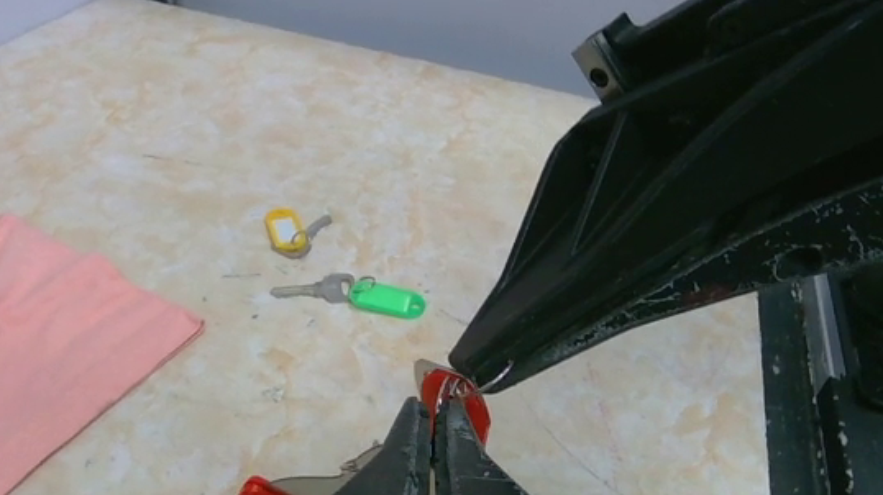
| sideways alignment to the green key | 38 millimetres to the left. |
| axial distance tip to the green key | 195 millimetres. |
